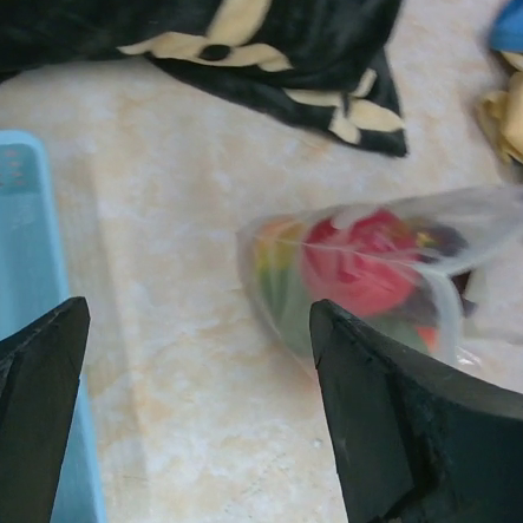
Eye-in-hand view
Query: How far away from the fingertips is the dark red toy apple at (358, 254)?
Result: I estimate 5.8 inches.
